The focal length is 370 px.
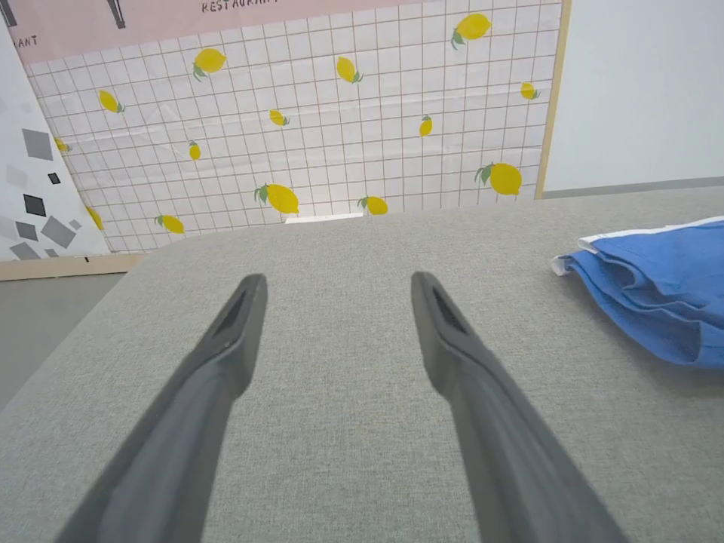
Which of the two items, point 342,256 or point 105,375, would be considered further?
point 342,256

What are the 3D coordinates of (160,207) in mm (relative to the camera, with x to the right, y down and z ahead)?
(-571, -184, 981)

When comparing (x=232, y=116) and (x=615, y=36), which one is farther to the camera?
(x=615, y=36)

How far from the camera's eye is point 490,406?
7.7cm

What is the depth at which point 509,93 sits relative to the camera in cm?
86.4

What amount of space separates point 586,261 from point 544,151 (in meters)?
0.753

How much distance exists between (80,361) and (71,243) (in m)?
0.982

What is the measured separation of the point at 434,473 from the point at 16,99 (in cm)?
121.2

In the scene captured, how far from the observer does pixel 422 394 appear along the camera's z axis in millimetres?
249

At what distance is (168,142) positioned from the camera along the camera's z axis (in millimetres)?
885

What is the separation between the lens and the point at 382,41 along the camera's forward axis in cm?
79.2

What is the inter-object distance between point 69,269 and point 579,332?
137.4cm

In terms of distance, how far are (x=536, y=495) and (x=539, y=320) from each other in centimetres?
25.5

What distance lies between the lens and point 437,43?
0.800 metres

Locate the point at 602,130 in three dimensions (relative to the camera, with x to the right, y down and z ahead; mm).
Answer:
(693, -408, 1106)

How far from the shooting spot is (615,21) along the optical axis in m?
0.953

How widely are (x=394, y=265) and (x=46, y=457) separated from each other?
31.9 cm

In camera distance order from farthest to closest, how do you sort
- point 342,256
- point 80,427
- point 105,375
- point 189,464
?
point 342,256, point 105,375, point 80,427, point 189,464

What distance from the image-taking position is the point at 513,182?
981mm

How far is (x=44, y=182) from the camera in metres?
0.924

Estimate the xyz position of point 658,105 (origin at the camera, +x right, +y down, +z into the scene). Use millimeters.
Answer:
(832, -468, 1072)

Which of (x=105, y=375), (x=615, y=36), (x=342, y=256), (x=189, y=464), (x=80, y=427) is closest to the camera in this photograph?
(x=189, y=464)

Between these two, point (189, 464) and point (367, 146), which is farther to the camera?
point (367, 146)
